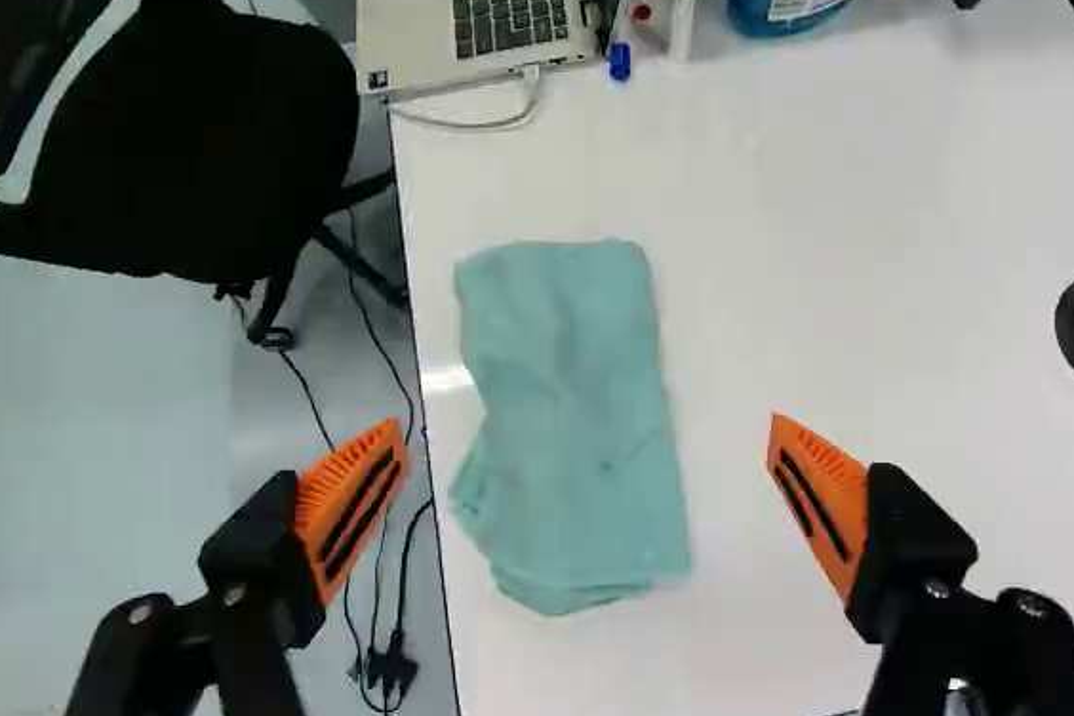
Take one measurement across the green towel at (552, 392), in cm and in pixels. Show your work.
True span ~ 24.3 cm
Endpoints: (531, 242), (584, 607)
Span in the image = sqrt((584 - 531)**2 + (607 - 242)**2) = 369 px
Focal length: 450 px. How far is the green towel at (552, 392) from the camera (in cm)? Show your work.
Depth = focal length * true span / span in the image = 450 * 24.3 / 369 = 29.6 cm
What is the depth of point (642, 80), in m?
0.39
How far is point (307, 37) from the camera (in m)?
0.76
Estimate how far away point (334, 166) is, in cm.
77.3
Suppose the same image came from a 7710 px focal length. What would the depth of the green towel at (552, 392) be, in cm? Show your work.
Depth = focal length * true span / span in the image = 7710 * 24.3 / 369 = 507.7 cm
